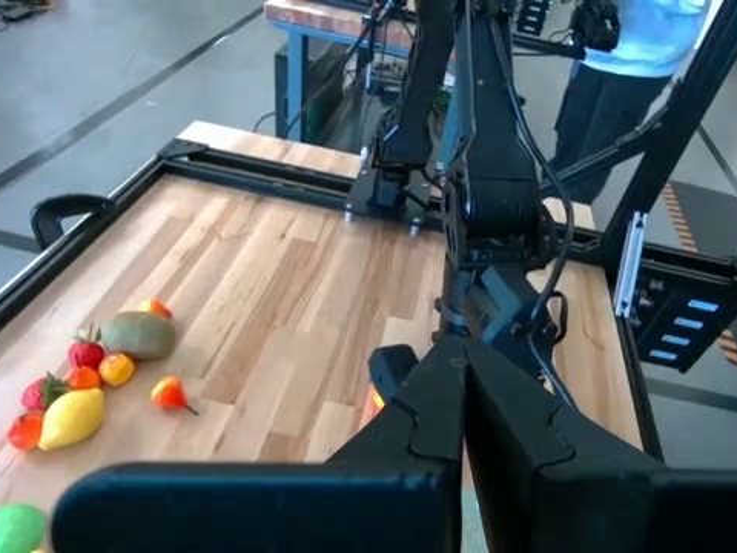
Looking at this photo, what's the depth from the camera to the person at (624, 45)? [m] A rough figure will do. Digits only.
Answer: 1.4
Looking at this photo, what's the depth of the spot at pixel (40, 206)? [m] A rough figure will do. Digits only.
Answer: 0.7
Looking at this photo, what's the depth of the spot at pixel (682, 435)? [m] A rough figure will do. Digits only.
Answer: 1.5
